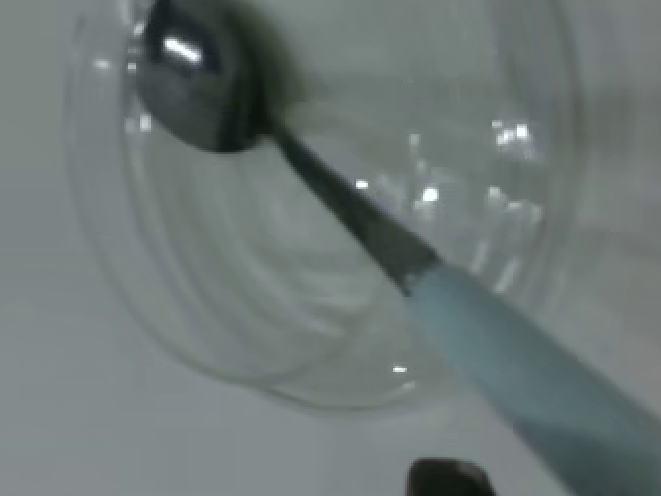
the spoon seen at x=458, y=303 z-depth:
13 centimetres
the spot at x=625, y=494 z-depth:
12 centimetres
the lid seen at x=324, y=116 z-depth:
19 centimetres
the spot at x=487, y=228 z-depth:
18 centimetres
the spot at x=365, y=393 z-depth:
20 centimetres
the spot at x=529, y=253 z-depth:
17 centimetres
